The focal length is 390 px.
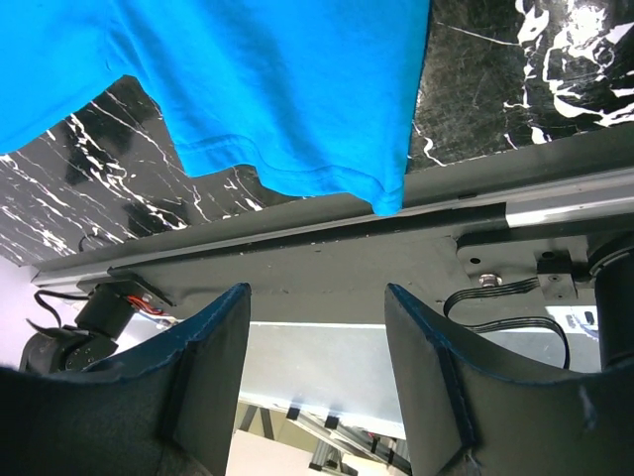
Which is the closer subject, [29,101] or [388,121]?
[388,121]

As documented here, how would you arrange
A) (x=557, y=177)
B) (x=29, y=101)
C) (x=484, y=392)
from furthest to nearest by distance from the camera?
(x=29, y=101) → (x=557, y=177) → (x=484, y=392)

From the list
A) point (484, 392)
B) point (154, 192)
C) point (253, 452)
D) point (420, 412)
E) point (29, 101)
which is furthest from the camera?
point (253, 452)

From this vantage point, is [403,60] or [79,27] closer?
[403,60]

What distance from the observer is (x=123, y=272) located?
50.5 cm

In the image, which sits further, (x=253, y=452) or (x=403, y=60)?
(x=253, y=452)

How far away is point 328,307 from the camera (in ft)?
1.250

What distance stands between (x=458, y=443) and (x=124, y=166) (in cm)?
31.2

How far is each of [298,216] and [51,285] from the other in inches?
24.74

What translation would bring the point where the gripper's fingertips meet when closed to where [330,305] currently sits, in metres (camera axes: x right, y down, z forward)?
(0.011, 0.042, 0.226)

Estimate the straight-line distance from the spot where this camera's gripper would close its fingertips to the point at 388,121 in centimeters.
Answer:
9.1

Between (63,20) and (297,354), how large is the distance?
44.1cm

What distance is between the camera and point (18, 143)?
1.036 ft

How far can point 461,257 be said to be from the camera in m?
0.244

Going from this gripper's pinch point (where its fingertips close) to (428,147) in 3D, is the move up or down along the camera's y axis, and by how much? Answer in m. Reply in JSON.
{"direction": "up", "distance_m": 0.068}

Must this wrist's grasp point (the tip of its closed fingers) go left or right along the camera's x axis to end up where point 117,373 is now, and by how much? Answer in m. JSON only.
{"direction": "left", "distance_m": 0.034}

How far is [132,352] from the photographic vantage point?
8.5 cm

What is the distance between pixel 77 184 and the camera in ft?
1.183

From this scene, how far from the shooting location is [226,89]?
0.202 metres

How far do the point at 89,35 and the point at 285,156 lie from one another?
0.402ft

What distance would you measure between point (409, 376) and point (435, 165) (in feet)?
0.421

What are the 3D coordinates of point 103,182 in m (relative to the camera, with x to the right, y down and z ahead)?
(-0.192, -0.052, 0.341)

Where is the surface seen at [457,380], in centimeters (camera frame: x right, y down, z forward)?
(2.6, 2.6, 7.3)

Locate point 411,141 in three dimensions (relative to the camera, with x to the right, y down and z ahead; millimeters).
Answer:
(46, -52, 198)

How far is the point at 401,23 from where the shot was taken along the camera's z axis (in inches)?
5.92

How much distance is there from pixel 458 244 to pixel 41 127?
312mm

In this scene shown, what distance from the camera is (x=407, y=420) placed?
114 mm
